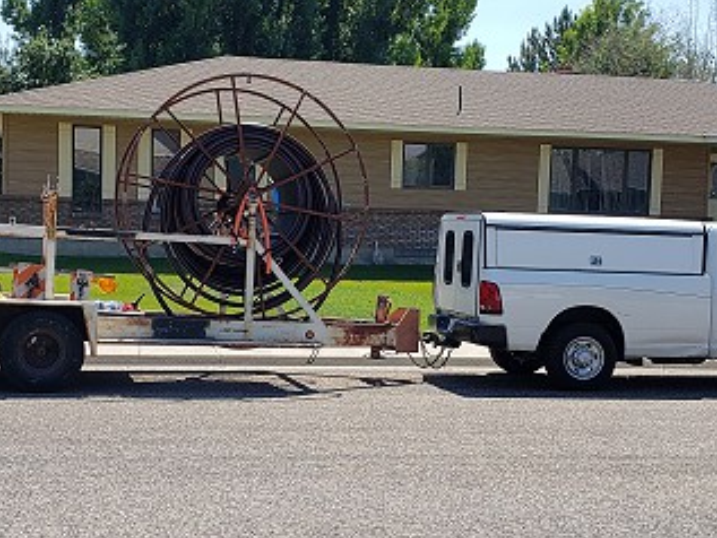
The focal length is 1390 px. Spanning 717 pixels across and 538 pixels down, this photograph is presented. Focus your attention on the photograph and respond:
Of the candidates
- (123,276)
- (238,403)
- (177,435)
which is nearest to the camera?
(177,435)

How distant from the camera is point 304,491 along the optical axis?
9.06m

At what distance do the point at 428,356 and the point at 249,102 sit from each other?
52.2ft

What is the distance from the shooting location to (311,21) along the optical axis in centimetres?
5436

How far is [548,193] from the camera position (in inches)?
1313

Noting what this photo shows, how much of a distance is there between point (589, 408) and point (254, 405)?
332cm

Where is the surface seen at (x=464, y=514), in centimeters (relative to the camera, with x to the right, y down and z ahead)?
(66, 151, 855)

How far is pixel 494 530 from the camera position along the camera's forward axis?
8.13m

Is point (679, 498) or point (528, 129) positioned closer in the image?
point (679, 498)

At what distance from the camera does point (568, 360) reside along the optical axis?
50.4 ft

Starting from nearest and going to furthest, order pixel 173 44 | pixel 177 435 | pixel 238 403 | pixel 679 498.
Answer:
pixel 679 498 < pixel 177 435 < pixel 238 403 < pixel 173 44

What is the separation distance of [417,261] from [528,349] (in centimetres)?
1736

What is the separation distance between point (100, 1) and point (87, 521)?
163 ft

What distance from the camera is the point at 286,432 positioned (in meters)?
11.6

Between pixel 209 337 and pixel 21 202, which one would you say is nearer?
pixel 209 337

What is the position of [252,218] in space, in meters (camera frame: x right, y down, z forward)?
(-1.16, -0.55, 15.20)

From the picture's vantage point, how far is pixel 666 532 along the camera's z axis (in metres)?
8.19

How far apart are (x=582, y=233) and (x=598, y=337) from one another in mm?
1180

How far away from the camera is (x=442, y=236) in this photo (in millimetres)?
16276

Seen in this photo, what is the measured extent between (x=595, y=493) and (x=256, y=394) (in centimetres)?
559

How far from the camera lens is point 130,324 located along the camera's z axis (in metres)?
14.2

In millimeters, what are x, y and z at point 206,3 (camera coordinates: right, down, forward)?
(-5661, -9931, 52257)
